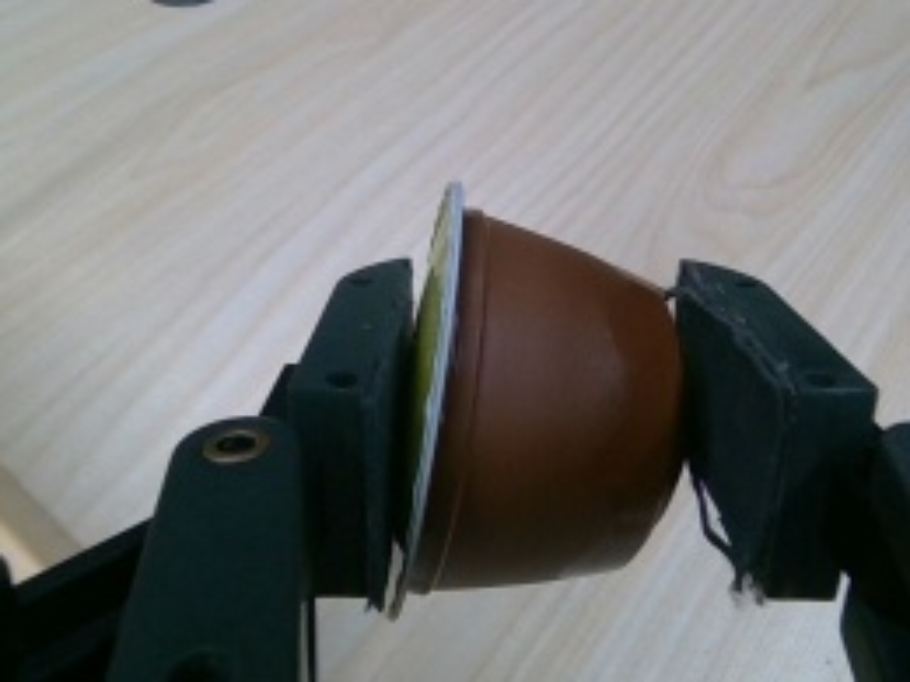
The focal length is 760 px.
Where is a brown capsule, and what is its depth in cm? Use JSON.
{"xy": [561, 407], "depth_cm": 8.7}
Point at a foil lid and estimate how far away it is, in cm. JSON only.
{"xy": [439, 302], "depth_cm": 8.7}
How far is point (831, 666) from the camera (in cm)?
18.5
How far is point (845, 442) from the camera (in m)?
0.07
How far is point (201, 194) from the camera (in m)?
0.27
